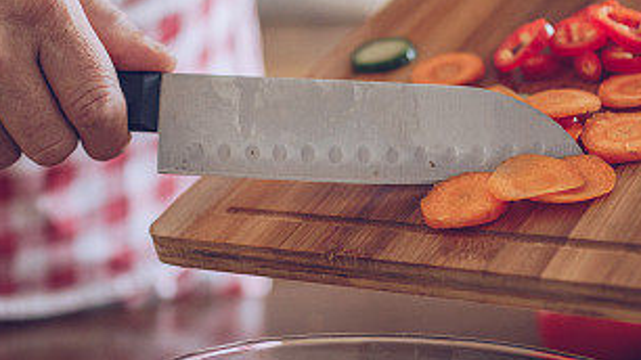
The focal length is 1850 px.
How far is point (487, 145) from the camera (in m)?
0.693
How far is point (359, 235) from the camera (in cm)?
68.8
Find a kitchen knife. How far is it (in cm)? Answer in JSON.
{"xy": [334, 126], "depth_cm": 68.6}
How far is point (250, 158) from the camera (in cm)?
68.5
